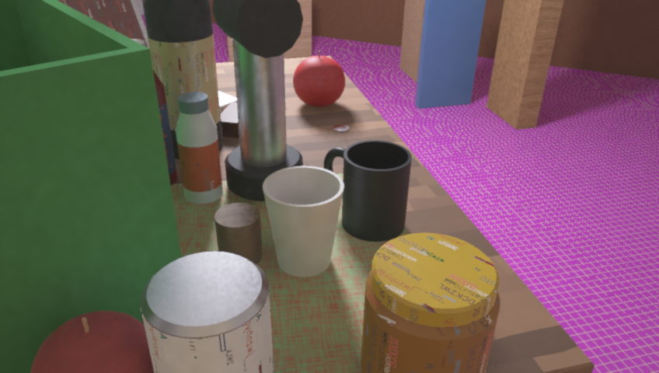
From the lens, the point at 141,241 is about 40.7 centimeters away.
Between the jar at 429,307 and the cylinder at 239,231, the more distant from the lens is the cylinder.
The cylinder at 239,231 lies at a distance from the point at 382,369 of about 18.6 centimeters.
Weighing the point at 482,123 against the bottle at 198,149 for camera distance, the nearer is the bottle at 198,149.
